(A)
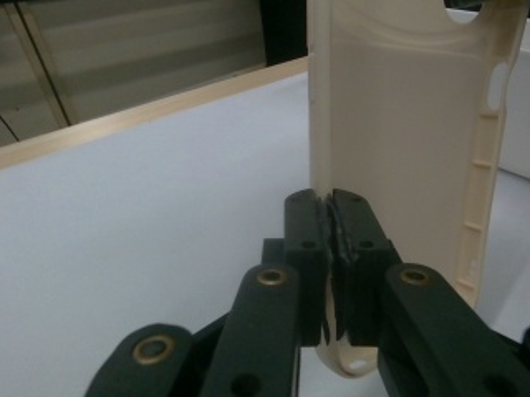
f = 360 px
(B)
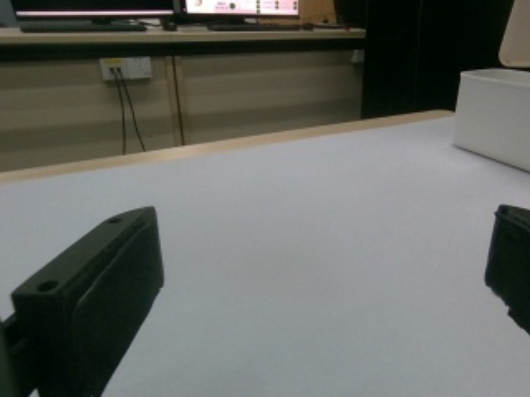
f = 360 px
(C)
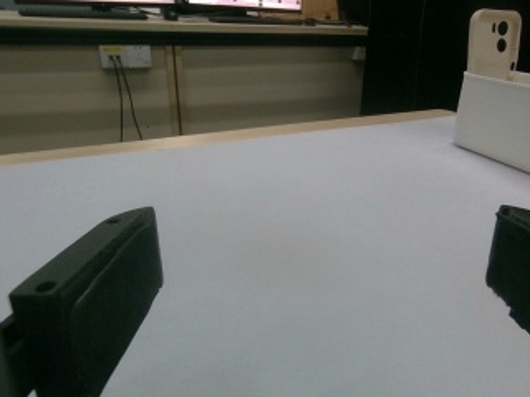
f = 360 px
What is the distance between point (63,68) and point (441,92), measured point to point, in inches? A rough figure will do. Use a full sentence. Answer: As the crow flies, point (63,68) to point (441,92) is 52 inches.
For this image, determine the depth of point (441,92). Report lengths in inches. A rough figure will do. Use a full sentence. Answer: Along the camera's viewing axis, point (441,92) is 49 inches out.
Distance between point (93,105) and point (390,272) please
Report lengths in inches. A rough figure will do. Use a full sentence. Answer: In the real scene, point (93,105) and point (390,272) are separated by 54 inches, point to point.
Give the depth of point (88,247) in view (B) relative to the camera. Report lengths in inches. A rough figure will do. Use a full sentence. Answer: The distance from the camera to point (88,247) in view (B) is 3 inches.
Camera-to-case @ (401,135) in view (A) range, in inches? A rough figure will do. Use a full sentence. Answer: The z-distance from the camera to the case @ (401,135) in view (A) is 5 inches.
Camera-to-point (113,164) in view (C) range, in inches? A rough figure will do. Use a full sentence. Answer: The distance between the lens and point (113,164) in view (C) is 15 inches.
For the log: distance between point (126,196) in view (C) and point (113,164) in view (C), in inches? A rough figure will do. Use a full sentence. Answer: The real-world distance between point (126,196) in view (C) and point (113,164) in view (C) is approximately 3 inches.
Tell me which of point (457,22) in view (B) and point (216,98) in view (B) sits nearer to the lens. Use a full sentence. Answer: Out of point (457,22) in view (B) and point (216,98) in view (B), closest to the camera is point (457,22) in view (B).
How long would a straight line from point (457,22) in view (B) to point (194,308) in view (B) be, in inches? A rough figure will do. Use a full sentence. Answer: The straight-line distance between point (457,22) in view (B) and point (194,308) in view (B) is 50 inches.
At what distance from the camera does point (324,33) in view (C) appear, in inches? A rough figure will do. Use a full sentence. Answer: The distance between the lens and point (324,33) in view (C) is 49 inches.
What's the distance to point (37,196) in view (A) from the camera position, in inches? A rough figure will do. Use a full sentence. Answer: Measured from the camera, point (37,196) in view (A) is 12 inches away.
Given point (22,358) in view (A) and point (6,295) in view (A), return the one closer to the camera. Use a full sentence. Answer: The nearer to the camera, of point (22,358) in view (A) and point (6,295) in view (A), is point (22,358) in view (A).
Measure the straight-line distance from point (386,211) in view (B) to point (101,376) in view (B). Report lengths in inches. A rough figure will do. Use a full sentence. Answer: Point (101,376) in view (B) lies at a distance from point (386,211) in view (B) of about 11 inches.
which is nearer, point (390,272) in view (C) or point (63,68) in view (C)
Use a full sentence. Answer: Between point (390,272) in view (C) and point (63,68) in view (C), the one that comes first in depth is point (390,272) in view (C).
